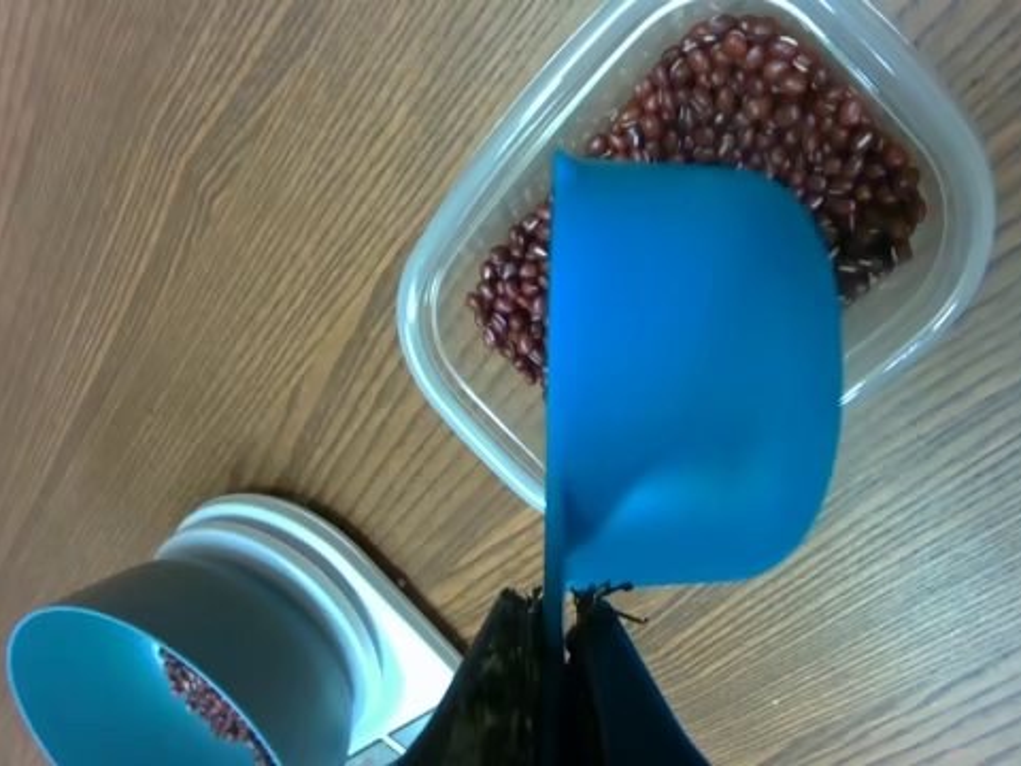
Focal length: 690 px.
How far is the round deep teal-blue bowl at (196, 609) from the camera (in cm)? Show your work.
True size ~ 15.5 cm
Opposite edges: (7, 662), (341, 662)
Size in the image = 341 - 7 = 334 px
Depth = focal length * true size / size in the image = 690 * 15.5 / 334 = 32.0 cm
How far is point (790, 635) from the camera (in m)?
0.296
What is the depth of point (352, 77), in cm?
26.9
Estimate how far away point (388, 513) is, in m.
0.348
